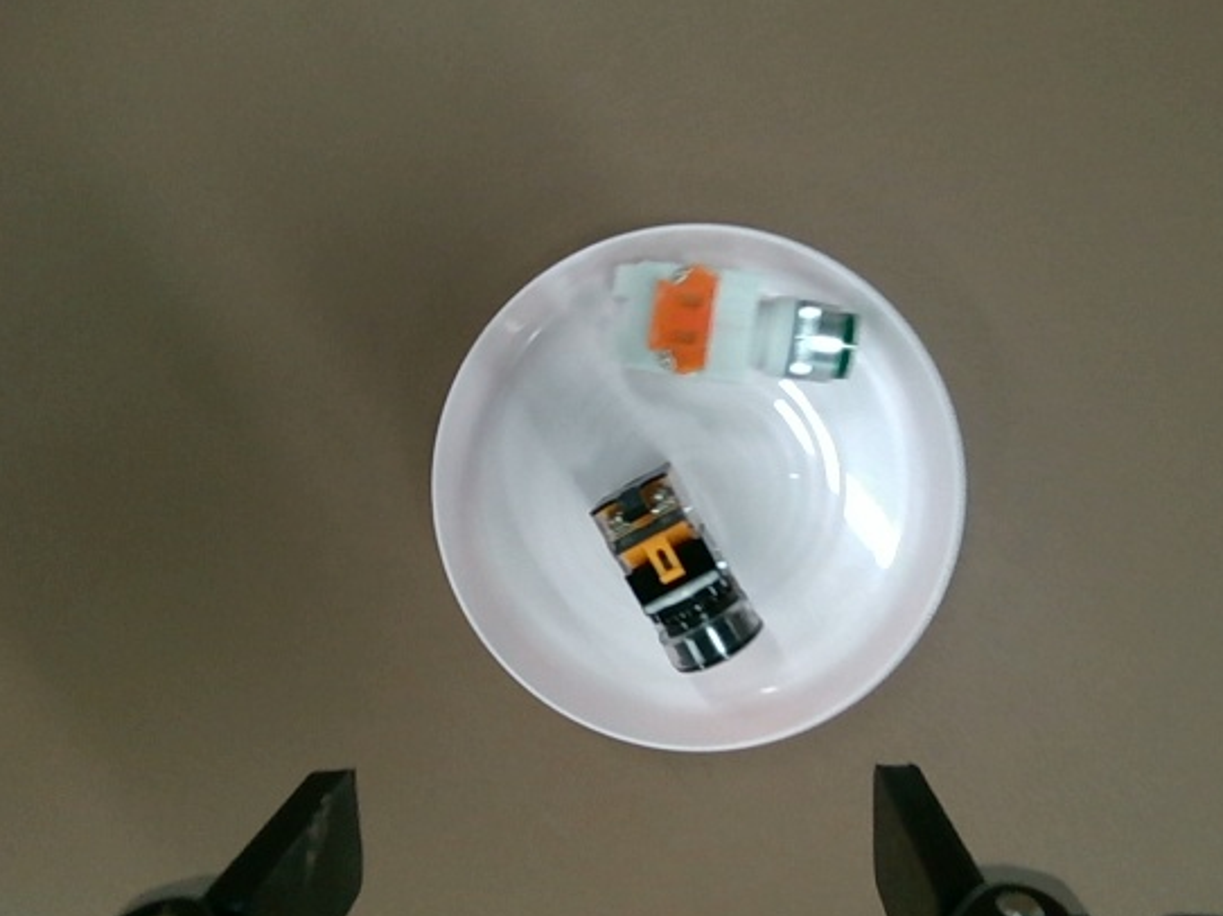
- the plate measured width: 18cm
